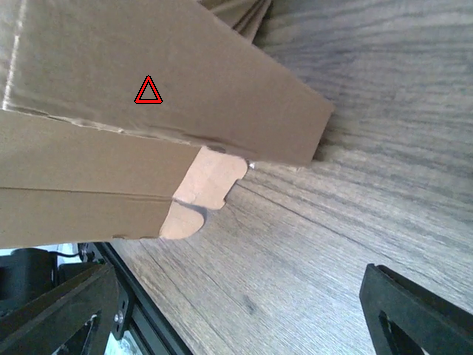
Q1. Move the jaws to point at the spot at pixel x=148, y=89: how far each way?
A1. left: 0.032 m, up: 0.057 m

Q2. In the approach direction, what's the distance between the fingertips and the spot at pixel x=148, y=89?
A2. 0.031 m

